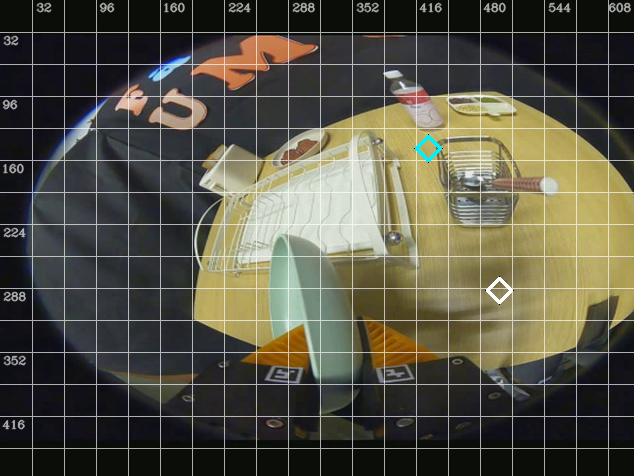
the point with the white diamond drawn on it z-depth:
17.9 cm
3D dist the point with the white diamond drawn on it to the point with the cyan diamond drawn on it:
29.0 cm
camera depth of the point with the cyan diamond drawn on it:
31.7 cm
